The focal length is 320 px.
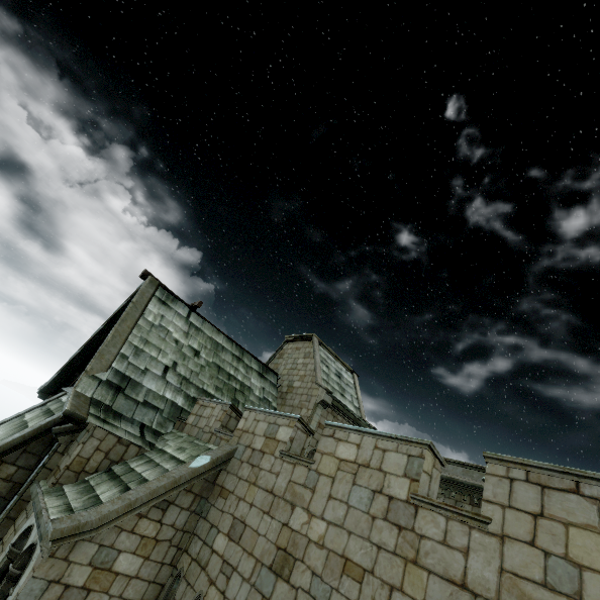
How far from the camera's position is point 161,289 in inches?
579

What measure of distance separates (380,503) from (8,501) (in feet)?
32.2

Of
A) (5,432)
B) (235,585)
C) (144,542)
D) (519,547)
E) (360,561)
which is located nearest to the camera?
(519,547)

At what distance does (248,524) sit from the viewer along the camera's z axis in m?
6.51

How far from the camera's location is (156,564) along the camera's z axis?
6864 mm

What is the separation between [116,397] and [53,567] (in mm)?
5042

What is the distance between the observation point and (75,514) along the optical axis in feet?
20.7

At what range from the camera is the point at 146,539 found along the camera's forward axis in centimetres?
682

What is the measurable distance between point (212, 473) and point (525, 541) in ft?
21.3

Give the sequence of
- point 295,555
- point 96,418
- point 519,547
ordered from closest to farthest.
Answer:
point 519,547 → point 295,555 → point 96,418

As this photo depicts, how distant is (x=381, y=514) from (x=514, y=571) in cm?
182

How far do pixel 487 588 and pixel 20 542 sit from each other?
31.0 ft

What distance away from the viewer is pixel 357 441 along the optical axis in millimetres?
6147

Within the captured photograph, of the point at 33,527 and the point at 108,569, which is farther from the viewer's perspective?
the point at 33,527

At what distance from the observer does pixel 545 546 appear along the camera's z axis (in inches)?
142

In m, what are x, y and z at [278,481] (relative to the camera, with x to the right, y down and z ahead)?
(-0.47, 3.94, 6.76)

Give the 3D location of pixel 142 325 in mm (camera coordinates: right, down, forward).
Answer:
(-6212, 1148, 12727)

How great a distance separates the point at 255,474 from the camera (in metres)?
7.33

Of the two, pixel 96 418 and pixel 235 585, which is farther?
pixel 96 418

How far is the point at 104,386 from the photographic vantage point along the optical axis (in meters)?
10.2

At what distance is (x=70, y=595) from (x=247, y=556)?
337cm

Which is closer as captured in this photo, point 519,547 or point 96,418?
point 519,547

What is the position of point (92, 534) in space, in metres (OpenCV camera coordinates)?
(-4.02, 4.61, 6.08)
